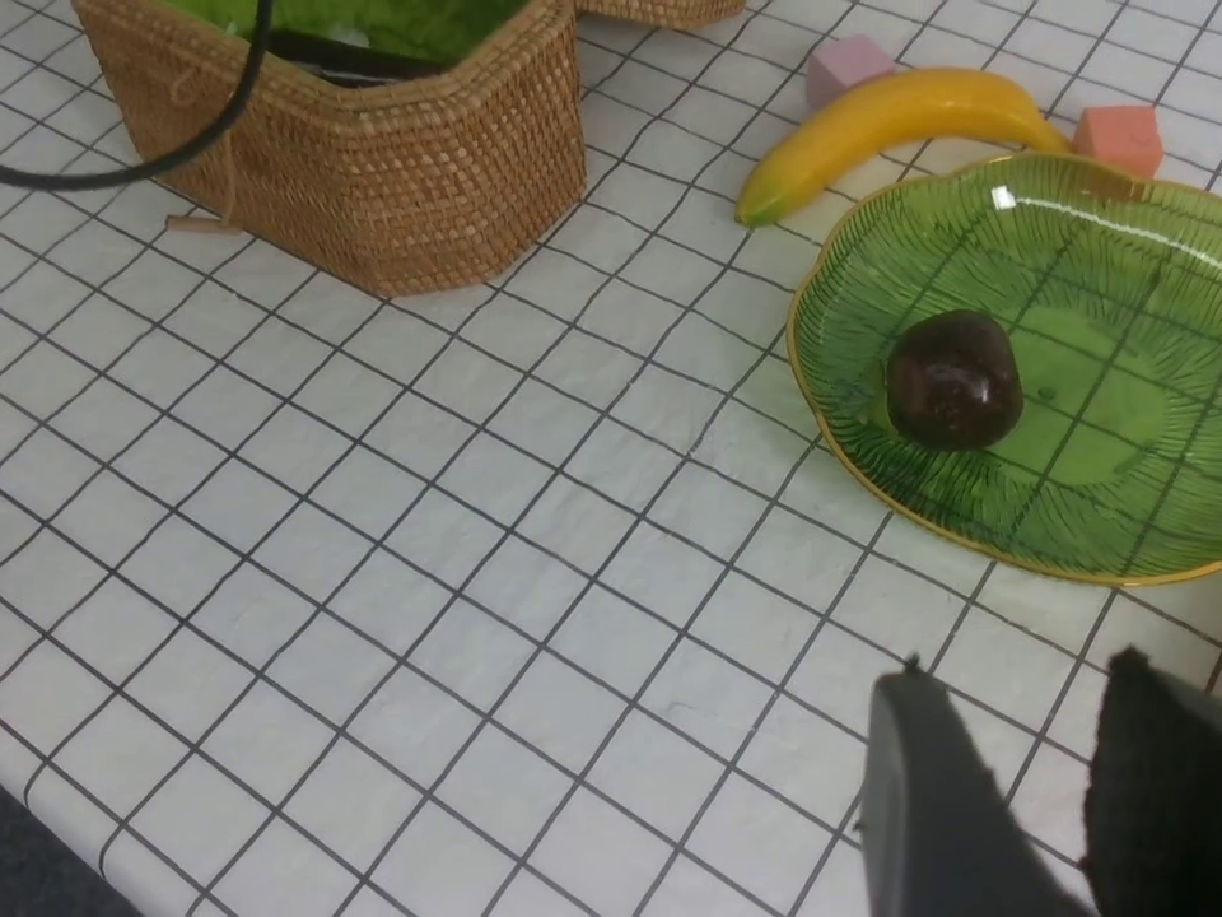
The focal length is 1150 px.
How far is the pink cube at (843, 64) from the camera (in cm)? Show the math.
True size ≈ 4.4 cm
Edges: (806, 83), (878, 47)
Apparent size = √((878 − 806)² + (83 − 47)²) = 80 px
Depth = focal length × true size / apparent size = 1150 × 4.4 / 80 = 63.2 cm
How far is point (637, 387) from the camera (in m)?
0.583
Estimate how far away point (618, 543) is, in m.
0.534
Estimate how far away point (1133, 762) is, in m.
0.100
